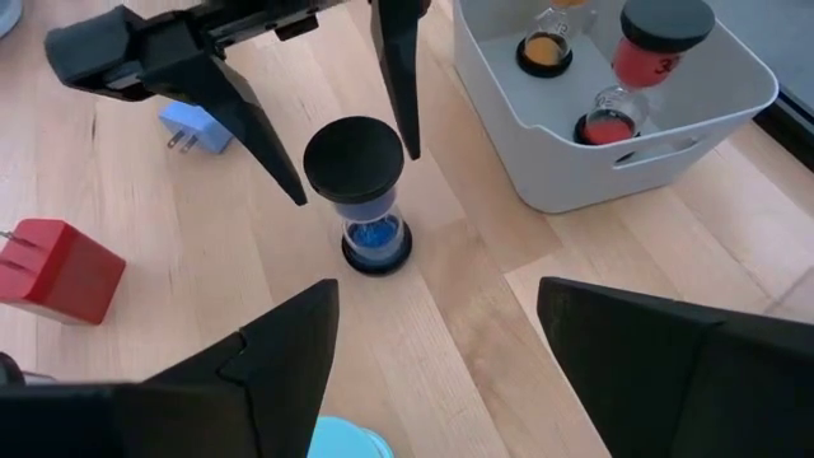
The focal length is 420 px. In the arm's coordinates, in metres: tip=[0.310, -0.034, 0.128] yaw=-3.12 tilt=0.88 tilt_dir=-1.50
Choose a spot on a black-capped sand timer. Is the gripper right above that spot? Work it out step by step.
Black-capped sand timer: at (360, 210)
Where the gripper would land: (439, 387)
Error right in the image ≈ -0.036 m
Error up in the image ≈ 0.064 m
Image right, in the arm's axes = (cos(yaw), sin(yaw)) = (cos(-3.12), sin(-3.12)) = (-1.000, -0.022)
Image up, in the arm's axes = (-sin(yaw), cos(yaw)) = (0.022, -1.000)
Move = error right × image right + error up × image up = -0.036 × (-1.000, -0.022) + 0.064 × (0.022, -1.000) = (0.037, -0.063) m
Target = tip + move = (0.310, -0.034) + (0.037, -0.063) = (0.347, -0.097) m
Length of the move = √(0.037² + (-0.063)²) = 0.073 m
Lined up (within 0.02 m)? 0.073 ≥ 0.02, so no
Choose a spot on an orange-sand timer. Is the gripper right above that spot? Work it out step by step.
Orange-sand timer: at (544, 48)
Where the gripper would land: (439, 387)
Error right in the image ≈ 0.096 m
Error up in the image ≈ 0.259 m
Image right, in the arm's axes = (cos(yaw), sin(yaw)) = (cos(-3.12), sin(-3.12)) = (-1.000, -0.022)
Image up, in the arm's axes = (-sin(yaw), cos(yaw)) = (0.022, -1.000)
Move = error right × image right + error up × image up = 0.096 × (-1.000, -0.022) + 0.259 × (0.022, -1.000) = (-0.090, -0.261) m
Target = tip + move = (0.310, -0.034) + (-0.090, -0.261) = (0.220, -0.295) m
Length of the move = √((-0.090)² + (-0.261)²) = 0.276 m
Lined up (within 0.02 m)? 0.276 ≥ 0.02, so no
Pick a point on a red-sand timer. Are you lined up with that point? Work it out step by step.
Red-sand timer: at (644, 64)
Where the gripper would land: (439, 387)
Error right in the image ≈ 0.124 m
Error up in the image ≈ 0.163 m
Image right, in the arm's axes = (cos(yaw), sin(yaw)) = (cos(-3.12), sin(-3.12)) = (-1.000, -0.022)
Image up, in the arm's axes = (-sin(yaw), cos(yaw)) = (0.022, -1.000)
Move = error right × image right + error up × image up = 0.124 × (-1.000, -0.022) + 0.163 × (0.022, -1.000) = (-0.120, -0.166) m
Target = tip + move = (0.310, -0.034) + (-0.120, -0.166) = (0.190, -0.200) m
Length of the move = √((-0.120)² + (-0.166)²) = 0.205 m
Lined up (within 0.02 m)? 0.205 ≥ 0.02, so no
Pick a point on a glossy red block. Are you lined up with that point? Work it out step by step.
Glossy red block: at (59, 267)
Where the gripper would land: (439, 387)
Error right in the image ≈ -0.207 m
Error up in the image ≈ 0.053 m
Image right, in the arm's axes = (cos(yaw), sin(yaw)) = (cos(-3.12), sin(-3.12)) = (-1.000, -0.022)
Image up, in the arm's axes = (-sin(yaw), cos(yaw)) = (0.022, -1.000)
Move = error right × image right + error up × image up = -0.207 × (-1.000, -0.022) + 0.053 × (0.022, -1.000) = (0.208, -0.048) m
Target = tip + move = (0.310, -0.034) + (0.208, -0.048) = (0.518, -0.082) m
Length of the move = √(0.208² + (-0.048)²) = 0.213 m
Lined up (within 0.02 m)? 0.213 ≥ 0.02, so no
